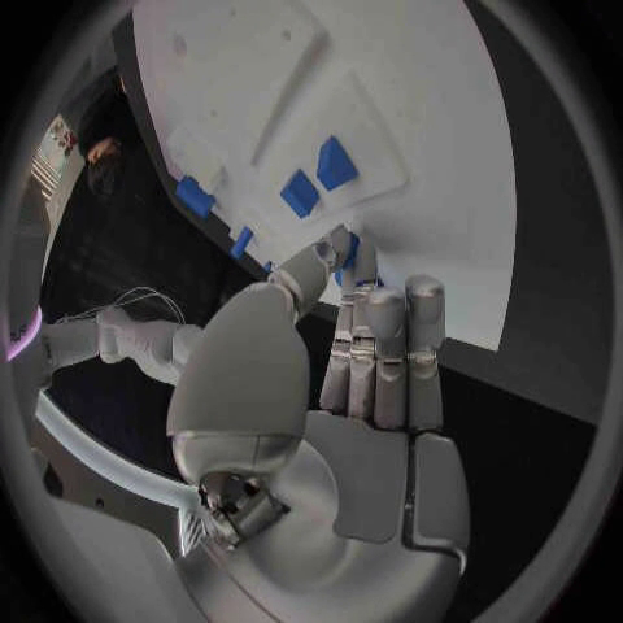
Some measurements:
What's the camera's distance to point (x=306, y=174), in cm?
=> About 10.3 centimeters.
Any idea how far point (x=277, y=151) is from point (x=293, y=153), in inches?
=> About 0.8 inches.
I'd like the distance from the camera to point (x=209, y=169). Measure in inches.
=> About 6.3 inches.
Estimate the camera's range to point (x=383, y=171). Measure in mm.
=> About 74 millimeters.
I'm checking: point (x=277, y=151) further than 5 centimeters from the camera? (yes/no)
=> Yes.
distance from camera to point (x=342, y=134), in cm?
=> About 6.9 centimeters.
